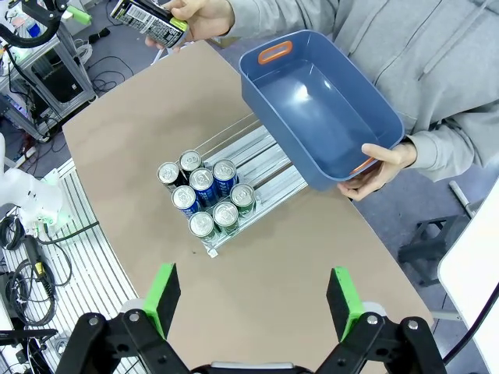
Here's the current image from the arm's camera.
Q: Can the hand, opened 1.1 in, get around the dark can at x=224, y=167? (Y/N)
A: N
Q: To pick up the green can at x=243, y=198, how wide is it across? Report lengths in inches.
A: 2.0
